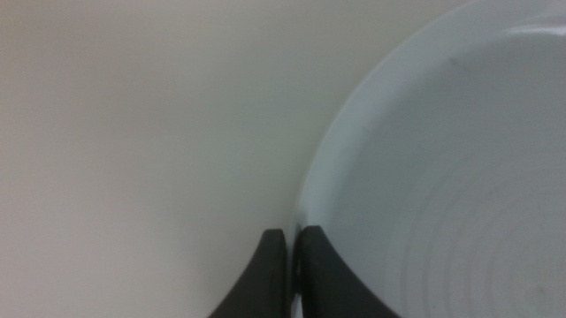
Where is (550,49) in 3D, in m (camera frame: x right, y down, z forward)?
(0.089, -0.038, 0.136)

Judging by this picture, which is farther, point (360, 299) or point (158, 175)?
point (158, 175)

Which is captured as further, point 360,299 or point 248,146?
point 248,146

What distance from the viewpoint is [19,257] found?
129mm

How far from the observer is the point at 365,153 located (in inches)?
5.19

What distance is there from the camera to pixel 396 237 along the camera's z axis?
5.21 inches

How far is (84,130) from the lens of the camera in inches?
5.21

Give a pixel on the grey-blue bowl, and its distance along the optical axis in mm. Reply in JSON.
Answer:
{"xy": [442, 159], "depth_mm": 133}

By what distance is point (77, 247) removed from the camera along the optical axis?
13.0 centimetres

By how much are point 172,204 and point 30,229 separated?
0.045 metres

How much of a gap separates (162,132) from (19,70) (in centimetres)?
5.0

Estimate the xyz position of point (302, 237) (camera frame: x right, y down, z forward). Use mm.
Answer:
(4, 21, 110)

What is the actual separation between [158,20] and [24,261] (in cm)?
9.0

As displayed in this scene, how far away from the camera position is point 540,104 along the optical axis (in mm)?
135

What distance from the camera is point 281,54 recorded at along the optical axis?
13.9 cm

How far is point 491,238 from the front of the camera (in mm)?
133

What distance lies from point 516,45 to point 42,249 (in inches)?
6.71
